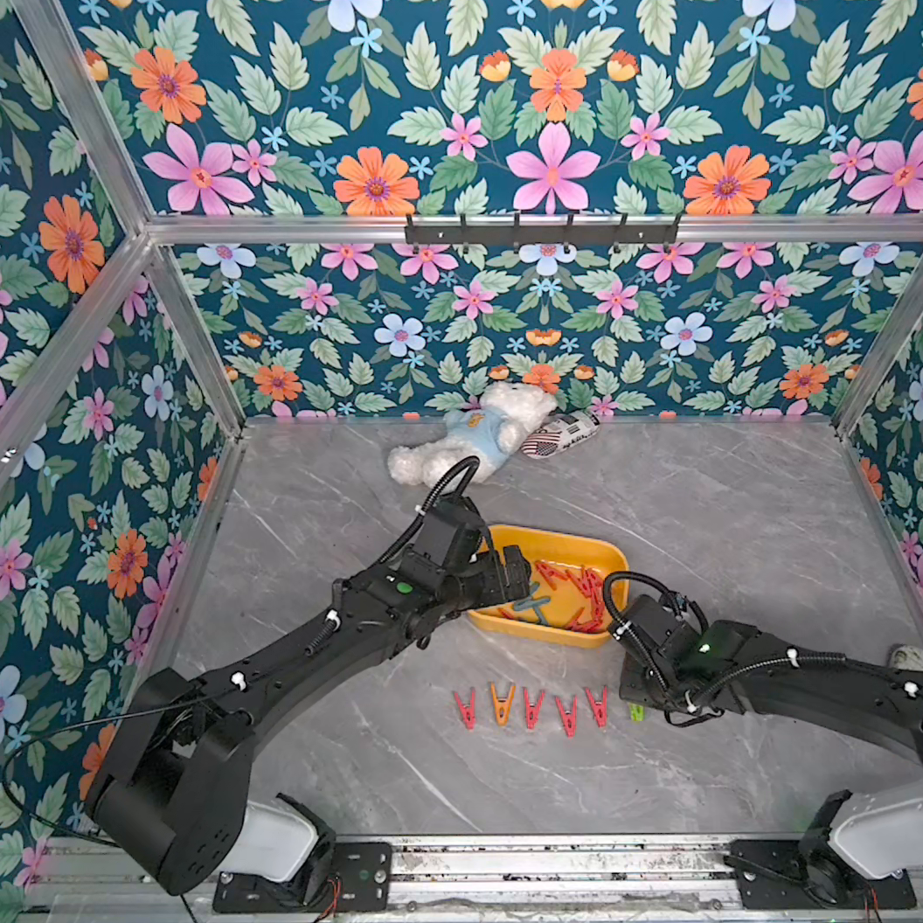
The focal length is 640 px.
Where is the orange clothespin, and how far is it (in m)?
(502, 704), 0.874 m
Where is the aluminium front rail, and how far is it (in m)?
(429, 879), 0.764 m
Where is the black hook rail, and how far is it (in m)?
(517, 234), 0.939 m
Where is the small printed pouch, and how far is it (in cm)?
(558, 433), 116.2 cm
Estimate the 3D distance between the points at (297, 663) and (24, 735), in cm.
49.5
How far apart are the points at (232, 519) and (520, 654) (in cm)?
54.8
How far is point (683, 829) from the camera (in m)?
0.789
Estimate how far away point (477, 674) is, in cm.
91.7
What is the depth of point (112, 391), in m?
0.914
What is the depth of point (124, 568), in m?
0.945
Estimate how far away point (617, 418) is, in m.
1.261
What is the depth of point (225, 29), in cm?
76.3
